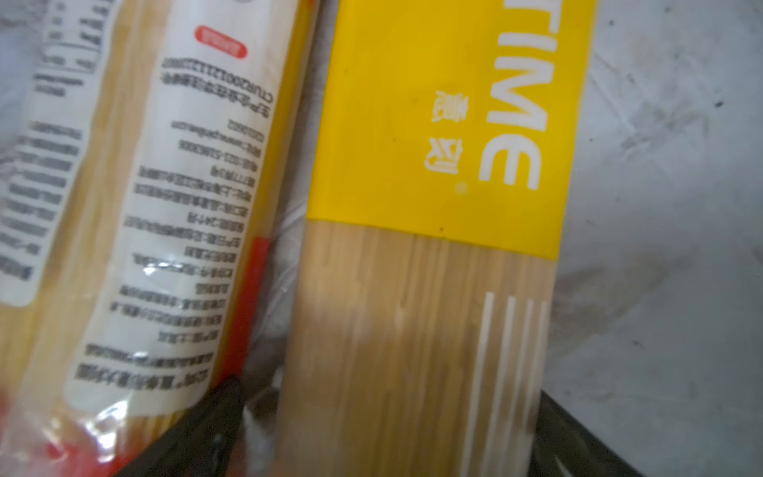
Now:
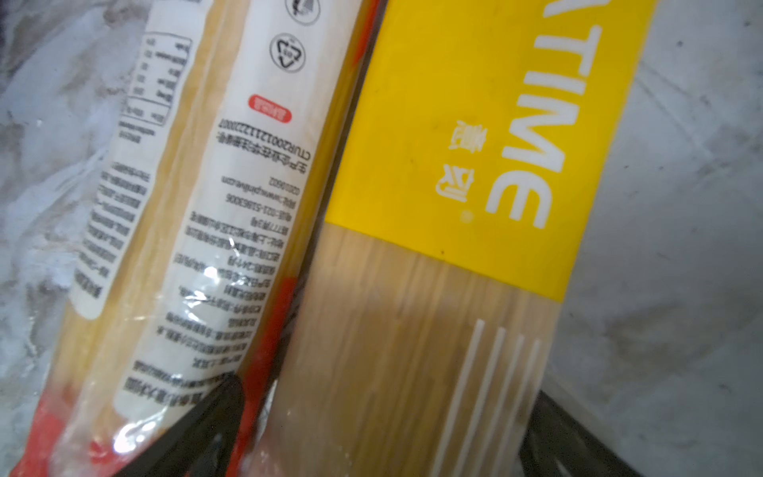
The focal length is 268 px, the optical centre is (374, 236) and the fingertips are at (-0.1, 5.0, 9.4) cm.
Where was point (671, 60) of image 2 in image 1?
[603, 38]
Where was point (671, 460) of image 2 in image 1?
[591, 412]
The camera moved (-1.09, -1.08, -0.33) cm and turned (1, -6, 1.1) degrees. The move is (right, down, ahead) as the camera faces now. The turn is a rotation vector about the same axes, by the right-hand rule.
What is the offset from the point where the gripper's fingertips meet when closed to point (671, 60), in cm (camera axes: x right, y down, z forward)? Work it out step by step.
Match in image 1: (603, 38)
Lens distortion: small
Corrected for the turn = (603, 38) rotated by (-1, 6, -1.1) degrees = (648, 20)
Shift in y = 20 - 60 = -40 px
Pixels from centre = 20 - 236 = -216 px
Depth = (focal length × move down - pixels from centre × move ahead) / shift = (268 × (-1.08) - (-216) × (-0.33)) / (-40) = (-289.44 - 71.28) / (-40) = -360.72 / (-40) = 9.0 cm
Right of the camera ≈ 10.0 cm
Down from the camera ≈ -5.5 cm
From the fingertips = (right, down, depth) - fingertips = (10.0, -5.5, 9.0) - (-0.1, 5.0, 9.4) = (10.1, -10.5, -0.4) cm
Between the fingers? no
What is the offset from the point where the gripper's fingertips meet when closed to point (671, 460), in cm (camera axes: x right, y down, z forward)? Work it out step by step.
Match in image 1: (591, 412)
Lens distortion: small, but non-square pixels can throw off triangulation
Estimated depth ≈ 8.9 cm
Right of the camera ≈ 9.8 cm
Down from the camera ≈ 6.9 cm
From the fingertips = (right, down, depth) - fingertips = (9.8, 6.9, 8.9) - (-0.1, 5.0, 9.4) = (9.9, 1.9, -0.5) cm
Between the fingers? no
